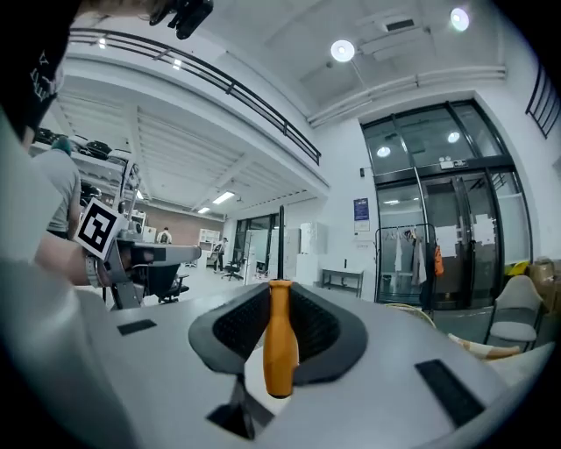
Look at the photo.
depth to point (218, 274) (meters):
4.95
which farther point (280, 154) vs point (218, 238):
point (218, 238)
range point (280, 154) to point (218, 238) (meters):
4.81
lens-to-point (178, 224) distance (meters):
4.96
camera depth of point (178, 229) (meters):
4.94
